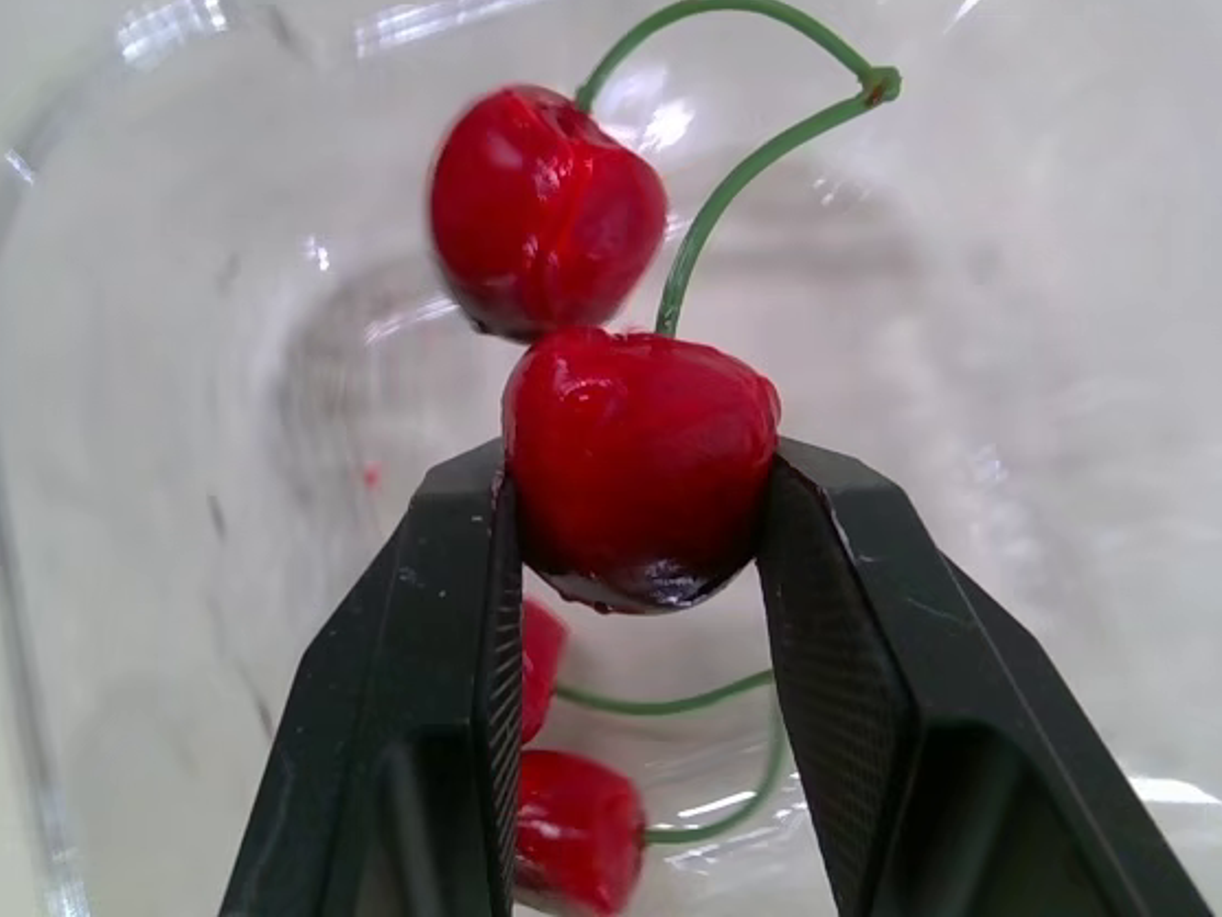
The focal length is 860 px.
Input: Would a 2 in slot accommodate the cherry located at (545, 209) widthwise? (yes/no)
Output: yes
